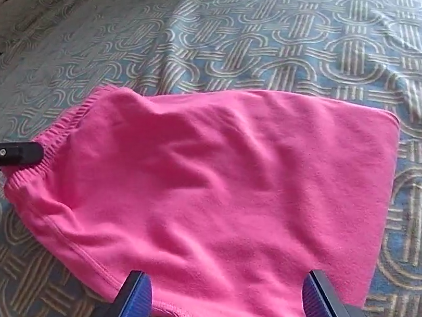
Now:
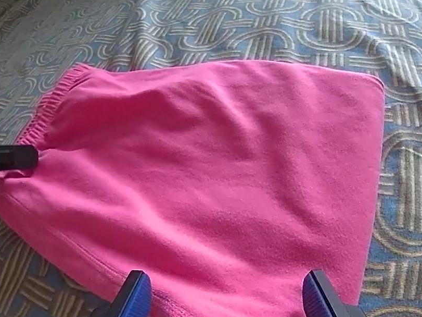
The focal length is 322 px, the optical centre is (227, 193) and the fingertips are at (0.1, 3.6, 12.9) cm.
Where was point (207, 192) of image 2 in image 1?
[223, 217]
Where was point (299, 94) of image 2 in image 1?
[317, 127]
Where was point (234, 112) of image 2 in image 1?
[255, 142]
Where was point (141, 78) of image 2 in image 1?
[167, 101]
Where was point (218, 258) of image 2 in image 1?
[229, 278]
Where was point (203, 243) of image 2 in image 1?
[216, 263]
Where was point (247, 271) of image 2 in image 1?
[256, 292]
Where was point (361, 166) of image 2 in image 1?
[371, 200]
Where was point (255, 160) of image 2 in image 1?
[271, 190]
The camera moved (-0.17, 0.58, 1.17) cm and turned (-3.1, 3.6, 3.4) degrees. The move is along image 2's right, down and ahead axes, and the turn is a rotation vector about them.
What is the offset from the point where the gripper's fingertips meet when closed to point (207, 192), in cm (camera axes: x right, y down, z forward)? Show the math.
In image 1: (223, 217)
Lens distortion: small
With the camera's turn undone = (223, 217) rotated by (3.1, -3.6, -3.4) degrees = (204, 200)
Shift in y = 200 − 192 = 8 px, too small to triangulate
Estimated depth ≈ 16.8 cm
Right of the camera = (x − centre x) × depth / focal length = (207 − 227) × 16.8 / 322 = -1.0 cm
Down from the camera = (y − centre y) × depth / focal length = (192 − 193) × 16.8 / 322 = -0.1 cm
From the fingertips = (right, down, depth) − fingertips = (-1.0, -0.1, 16.8) − (0.1, 3.6, 12.9) = (-1.1, -3.7, 3.9) cm
If I closed now, would that point be between the fingertips? no
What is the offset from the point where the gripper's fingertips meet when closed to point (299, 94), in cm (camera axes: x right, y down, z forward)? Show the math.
In image 1: (317, 127)
Lens distortion: too large to triangulate
Estimated depth ≈ 19.2 cm
Right of the camera ≈ 4.5 cm
Down from the camera ≈ -6.2 cm
From the fingertips = (right, down, depth) − fingertips = (4.5, -6.2, 19.2) − (0.1, 3.6, 12.9) = (4.4, -9.8, 6.3) cm
If I closed now, would that point be between the fingertips? no
